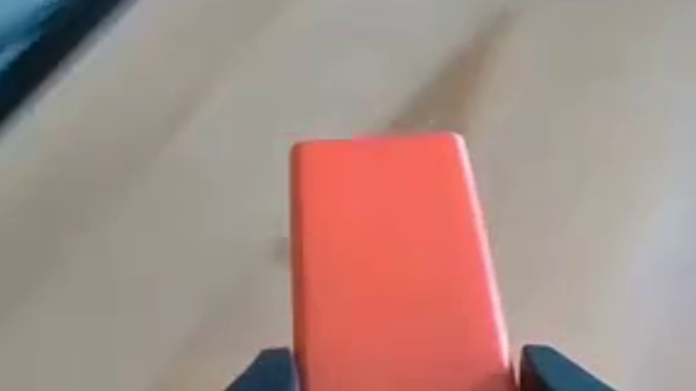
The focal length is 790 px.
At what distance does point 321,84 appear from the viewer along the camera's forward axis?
241 mm

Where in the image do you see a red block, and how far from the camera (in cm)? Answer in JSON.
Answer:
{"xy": [391, 331], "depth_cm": 10.8}

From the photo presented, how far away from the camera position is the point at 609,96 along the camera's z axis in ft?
0.742

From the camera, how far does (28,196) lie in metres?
0.225

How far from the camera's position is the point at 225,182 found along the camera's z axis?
0.221 meters

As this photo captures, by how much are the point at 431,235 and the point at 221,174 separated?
0.115 m

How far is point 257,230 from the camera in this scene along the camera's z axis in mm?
209

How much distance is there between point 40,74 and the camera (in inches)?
10.16

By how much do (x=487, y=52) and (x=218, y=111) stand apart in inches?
3.26

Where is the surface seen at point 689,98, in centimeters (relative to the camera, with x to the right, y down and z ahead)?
(9.4, -2.6, 22.3)

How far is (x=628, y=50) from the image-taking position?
0.779 feet

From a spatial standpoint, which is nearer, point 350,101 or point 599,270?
point 599,270

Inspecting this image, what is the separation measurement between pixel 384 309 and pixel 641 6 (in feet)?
0.586

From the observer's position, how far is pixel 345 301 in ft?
0.365

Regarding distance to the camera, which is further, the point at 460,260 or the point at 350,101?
the point at 350,101

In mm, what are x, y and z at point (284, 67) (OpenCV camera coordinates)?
(-20, -39, 248)

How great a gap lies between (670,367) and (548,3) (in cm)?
12.7

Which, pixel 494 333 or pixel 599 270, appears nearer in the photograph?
pixel 494 333
